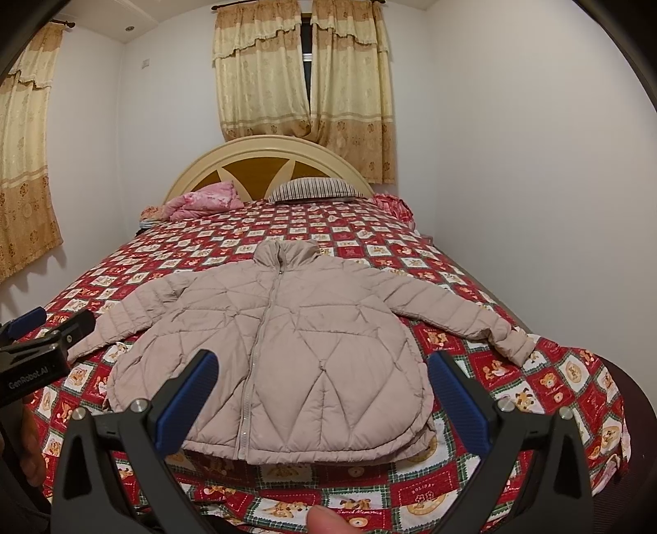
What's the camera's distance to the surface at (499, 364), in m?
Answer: Approx. 0.346 m
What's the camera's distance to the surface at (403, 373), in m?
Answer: Approx. 0.313 m
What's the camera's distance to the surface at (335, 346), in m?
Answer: Approx. 0.360 m
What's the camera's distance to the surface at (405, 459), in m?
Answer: Approx. 0.256 m
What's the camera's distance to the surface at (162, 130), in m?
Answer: Approx. 1.658 m
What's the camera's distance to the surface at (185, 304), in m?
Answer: Approx. 0.454 m
